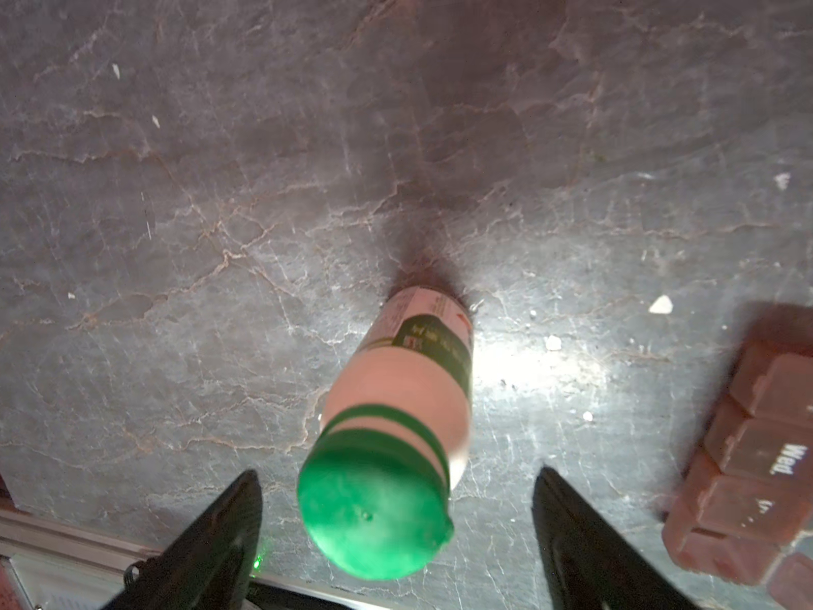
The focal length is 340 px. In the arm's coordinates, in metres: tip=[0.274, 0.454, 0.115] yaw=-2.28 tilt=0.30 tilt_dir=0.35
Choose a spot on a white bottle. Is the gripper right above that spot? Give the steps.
White bottle: at (384, 466)
Spot straight below the gripper: (389, 492)
Gap right in the image ≈ 0.002 m
Gap up in the image ≈ 0.016 m
Image right, in the arm's axes = (cos(yaw), sin(yaw)) = (cos(-2.28), sin(-2.28)) = (-0.651, -0.759)
Image up, in the arm's axes = (-sin(yaw), cos(yaw)) = (0.759, -0.651)
Move = gap right × image right + gap up × image up = 0.002 × (-0.651, -0.759) + 0.016 × (0.759, -0.651) = (0.011, -0.012) m
Target = tip + move = (0.274, 0.454) + (0.011, -0.012) = (0.285, 0.442) m
Distance to move = √(0.011² + (-0.012)²) = 0.016 m
Lined up (within 0.02 m)? 0.016 < 0.02, so yes
